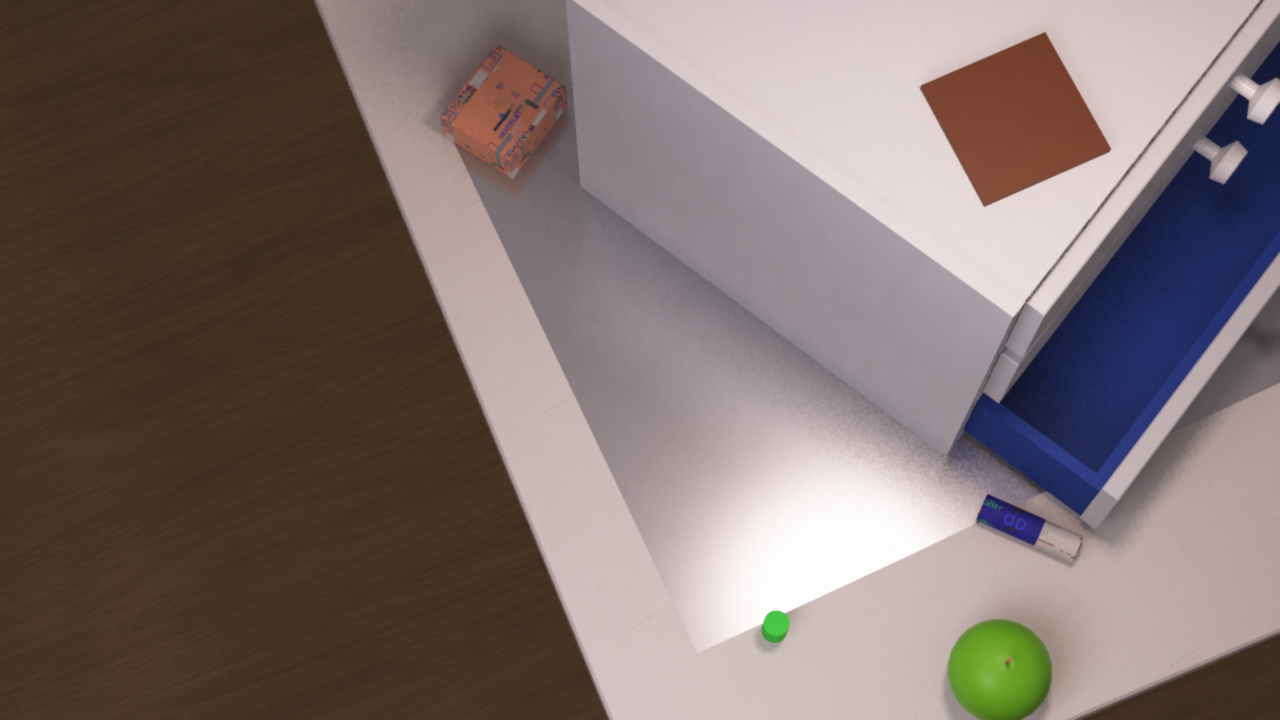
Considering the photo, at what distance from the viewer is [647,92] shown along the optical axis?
1275 millimetres

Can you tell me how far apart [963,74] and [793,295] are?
223 millimetres

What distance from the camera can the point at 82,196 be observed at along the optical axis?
2.328 metres

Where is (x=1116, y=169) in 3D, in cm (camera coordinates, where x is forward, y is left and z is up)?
(120.5, -25.4, 10.2)

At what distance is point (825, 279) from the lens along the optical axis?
1.328m

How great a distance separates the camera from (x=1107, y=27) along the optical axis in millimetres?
1230

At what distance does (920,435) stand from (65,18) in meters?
1.293

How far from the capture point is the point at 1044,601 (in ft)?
4.658

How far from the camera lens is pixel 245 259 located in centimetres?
230.6

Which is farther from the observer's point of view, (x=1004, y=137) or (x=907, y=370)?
(x=907, y=370)

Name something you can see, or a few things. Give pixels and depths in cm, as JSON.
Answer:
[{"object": "battery", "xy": [1030, 528], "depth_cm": 141.5}, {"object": "cap", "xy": [775, 626], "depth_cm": 139.1}]

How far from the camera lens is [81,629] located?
2192 millimetres

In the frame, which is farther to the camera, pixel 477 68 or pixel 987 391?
pixel 477 68

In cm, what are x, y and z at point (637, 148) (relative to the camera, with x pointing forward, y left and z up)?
(136.5, 0.2, 12.8)

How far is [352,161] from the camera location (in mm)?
2338

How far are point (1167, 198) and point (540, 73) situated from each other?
421 millimetres

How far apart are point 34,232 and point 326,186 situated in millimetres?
302

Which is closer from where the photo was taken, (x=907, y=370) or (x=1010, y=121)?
(x=1010, y=121)
